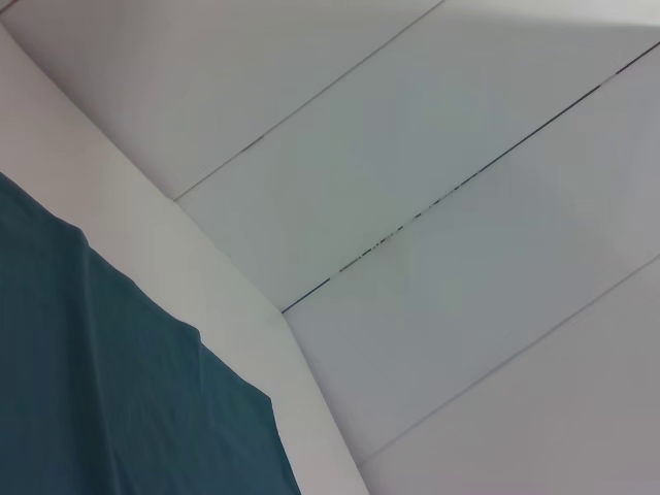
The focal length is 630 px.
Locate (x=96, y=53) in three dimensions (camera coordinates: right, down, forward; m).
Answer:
(-0.331, -0.291, 0.926)

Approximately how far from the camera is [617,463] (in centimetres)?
93.2

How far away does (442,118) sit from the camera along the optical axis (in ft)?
3.950

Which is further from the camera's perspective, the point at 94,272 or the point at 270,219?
the point at 270,219

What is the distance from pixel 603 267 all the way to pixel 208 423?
30.92 inches

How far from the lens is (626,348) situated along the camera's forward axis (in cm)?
101.6

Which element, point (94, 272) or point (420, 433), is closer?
point (94, 272)

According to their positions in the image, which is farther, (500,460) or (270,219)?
(270,219)

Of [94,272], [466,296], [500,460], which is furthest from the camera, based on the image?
[466,296]

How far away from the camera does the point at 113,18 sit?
0.905 m

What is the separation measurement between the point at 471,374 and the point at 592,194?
0.414 meters

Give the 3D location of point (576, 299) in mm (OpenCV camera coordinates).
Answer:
(440, 83, 1098)

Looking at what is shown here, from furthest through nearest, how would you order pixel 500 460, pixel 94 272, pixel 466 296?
pixel 466 296
pixel 500 460
pixel 94 272

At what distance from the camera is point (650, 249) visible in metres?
1.085

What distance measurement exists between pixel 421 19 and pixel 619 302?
578 millimetres

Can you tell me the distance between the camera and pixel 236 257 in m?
1.240

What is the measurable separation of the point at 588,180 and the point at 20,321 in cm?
106.8

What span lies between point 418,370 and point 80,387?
81.0 centimetres

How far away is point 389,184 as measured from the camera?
1.261 meters

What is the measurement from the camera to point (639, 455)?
924 mm

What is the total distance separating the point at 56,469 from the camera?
1.210ft

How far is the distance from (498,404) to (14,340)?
2.750 feet

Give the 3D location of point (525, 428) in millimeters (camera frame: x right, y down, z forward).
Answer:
(325, 285, 1021)
